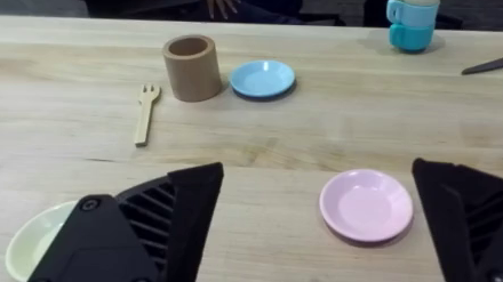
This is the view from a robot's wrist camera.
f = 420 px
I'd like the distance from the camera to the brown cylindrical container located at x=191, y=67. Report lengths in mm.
about 461 millimetres
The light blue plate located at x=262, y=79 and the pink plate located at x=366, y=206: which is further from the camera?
the light blue plate
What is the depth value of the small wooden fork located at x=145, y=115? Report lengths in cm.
about 46.7 centimetres
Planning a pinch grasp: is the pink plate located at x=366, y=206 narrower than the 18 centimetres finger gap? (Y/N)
Y
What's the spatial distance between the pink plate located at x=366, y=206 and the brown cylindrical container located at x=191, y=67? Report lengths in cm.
about 24.6 centimetres
